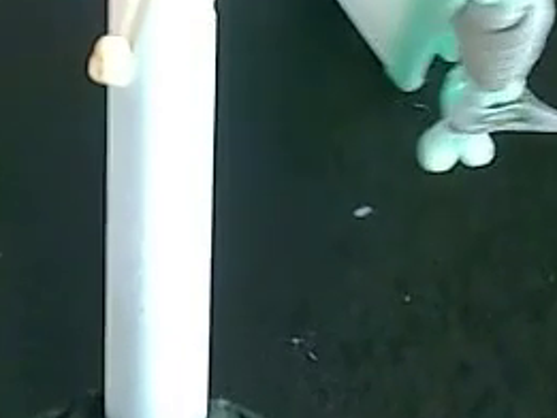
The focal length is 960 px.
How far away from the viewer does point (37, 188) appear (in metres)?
0.326

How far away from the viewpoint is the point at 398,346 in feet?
1.107

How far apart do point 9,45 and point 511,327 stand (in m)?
0.203

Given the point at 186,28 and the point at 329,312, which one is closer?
the point at 186,28

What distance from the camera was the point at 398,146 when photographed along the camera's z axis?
0.358 meters

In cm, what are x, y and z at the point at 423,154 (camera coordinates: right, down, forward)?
(5.3, -1.9, 35.8)

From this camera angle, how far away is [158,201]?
127 mm

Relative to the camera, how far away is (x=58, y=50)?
340mm

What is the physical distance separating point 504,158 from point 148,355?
261mm

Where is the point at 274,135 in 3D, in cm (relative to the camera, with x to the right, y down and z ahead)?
(-0.2, -2.6, 34.9)

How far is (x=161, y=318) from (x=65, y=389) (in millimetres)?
194

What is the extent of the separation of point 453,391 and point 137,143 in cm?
23.7

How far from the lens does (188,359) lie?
0.428ft

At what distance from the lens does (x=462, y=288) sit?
348mm

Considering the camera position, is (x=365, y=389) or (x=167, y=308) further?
(x=365, y=389)

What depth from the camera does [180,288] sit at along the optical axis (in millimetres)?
129

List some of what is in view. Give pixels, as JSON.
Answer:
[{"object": "charm", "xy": [500, 37]}]
